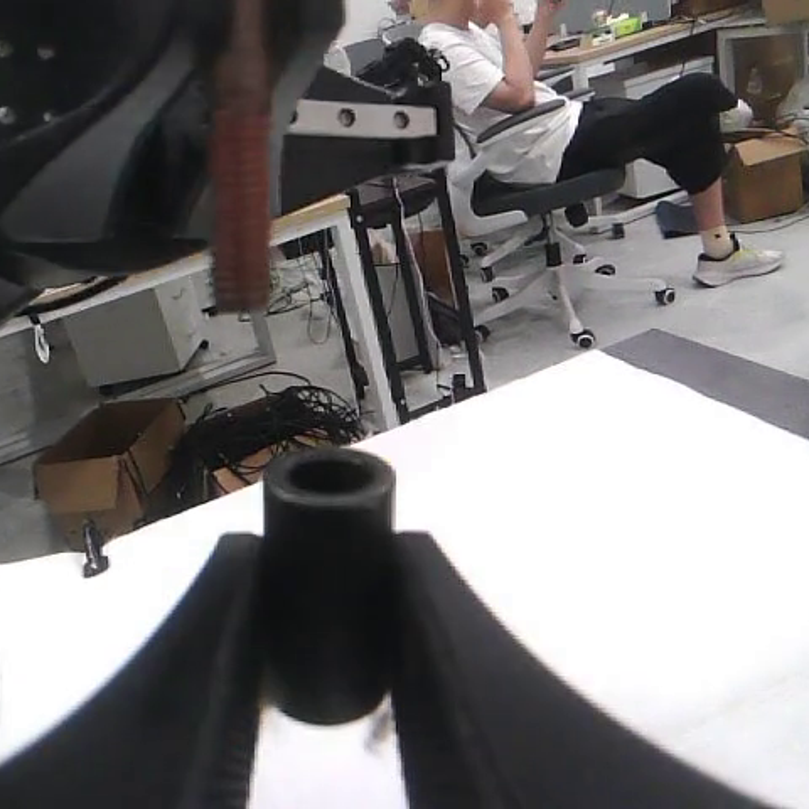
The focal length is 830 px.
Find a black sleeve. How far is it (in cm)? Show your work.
Position in the image: (327, 575)
Endpoints: (327, 447), (327, 725)
Apparent span = 725 - 447 = 278 px
Actual span ≈ 3.6 cm
Depth = focal length × actual span / apparent span = 830 × 3.6 / 278 = 10.7 cm
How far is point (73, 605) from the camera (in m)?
0.65
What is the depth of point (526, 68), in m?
2.19
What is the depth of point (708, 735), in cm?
40.8
